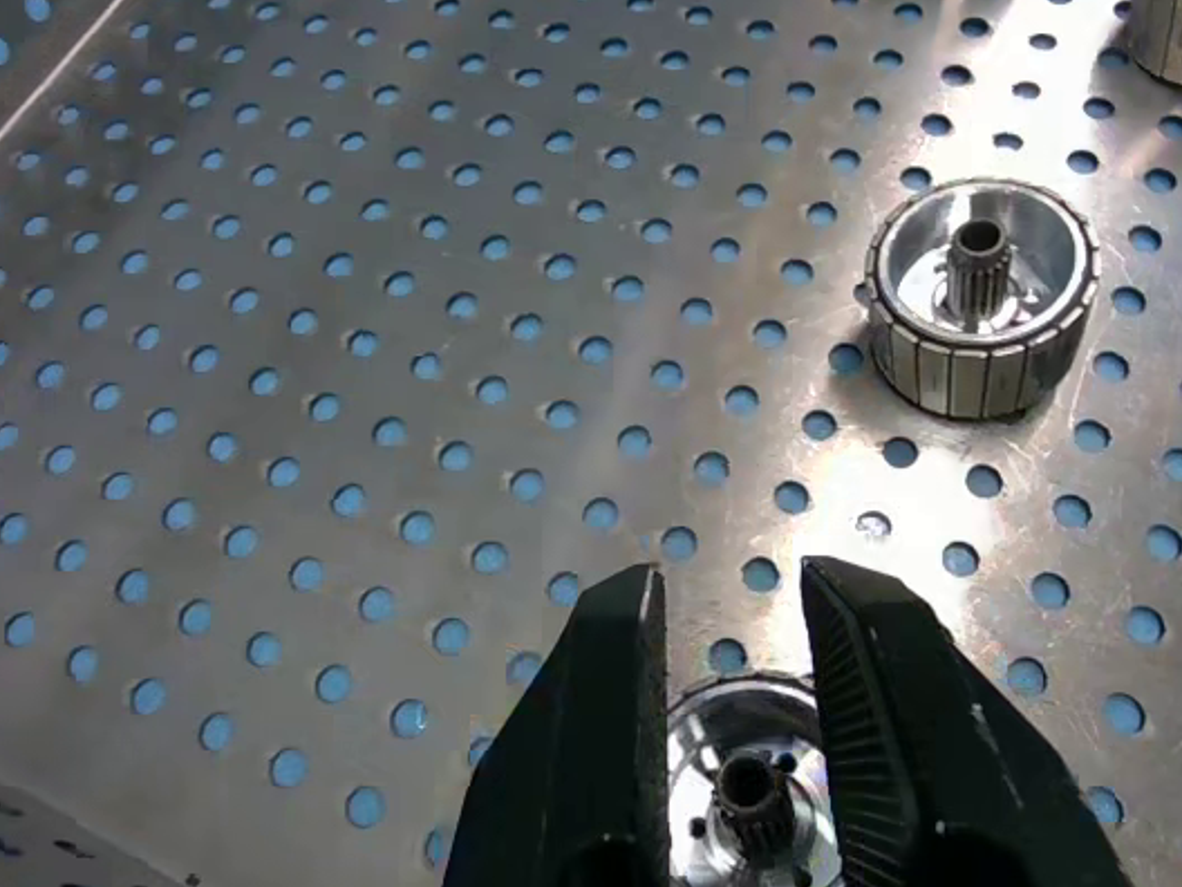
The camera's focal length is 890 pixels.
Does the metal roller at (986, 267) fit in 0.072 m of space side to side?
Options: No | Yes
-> Yes
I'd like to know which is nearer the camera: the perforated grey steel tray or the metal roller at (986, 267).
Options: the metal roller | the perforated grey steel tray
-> the metal roller
